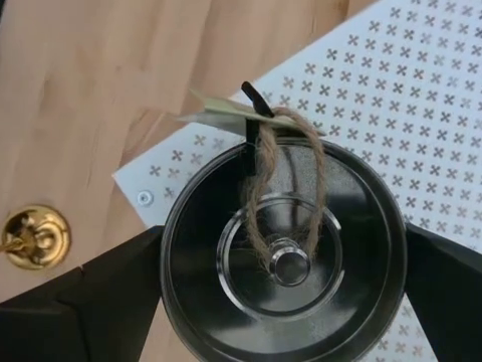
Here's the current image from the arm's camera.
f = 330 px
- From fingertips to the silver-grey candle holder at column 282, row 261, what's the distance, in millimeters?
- 23 mm.
